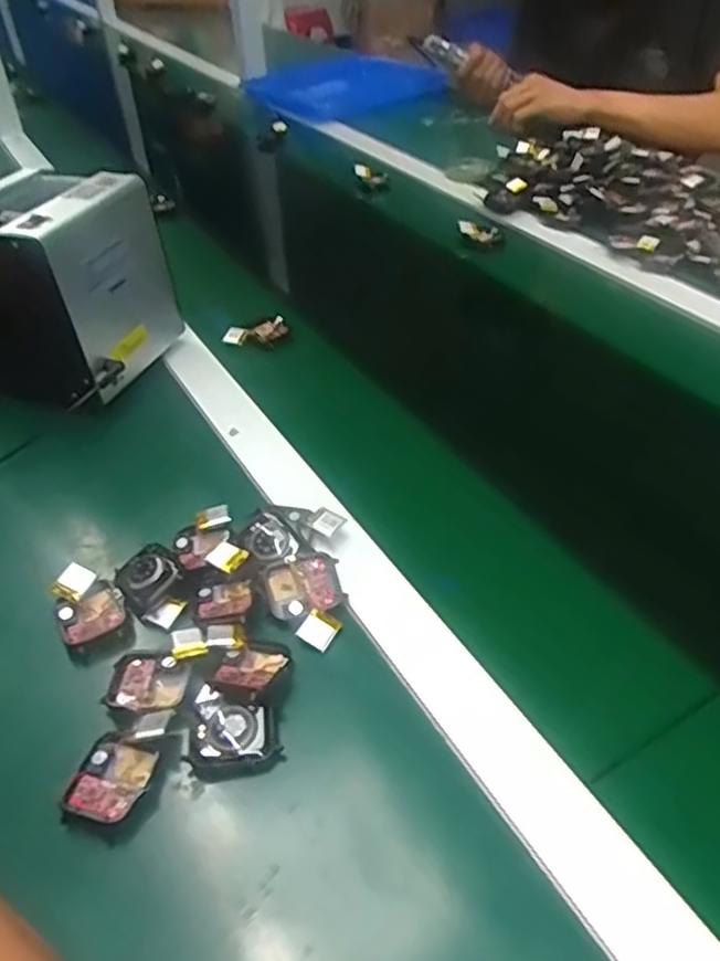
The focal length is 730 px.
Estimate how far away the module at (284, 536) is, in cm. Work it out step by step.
Edge pixels: (237, 540), (345, 520)
Physical span: about 6.9 cm
Apparent span = sqrt((345 - 237)^2 + (540 - 520)^2) = 110 px
Depth = focal length * physical span / apparent span = 730 * 6.9 / 110 = 45.8 cm
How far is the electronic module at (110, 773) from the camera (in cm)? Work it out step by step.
Edge pixels: (116, 734), (79, 818)
Physical span: about 4.4 cm
Apparent span = sqrt((116 - 79)^2 + (818 - 734)^2) = 92 px
Depth = focal length * physical span / apparent span = 730 * 4.4 / 92 = 34.9 cm
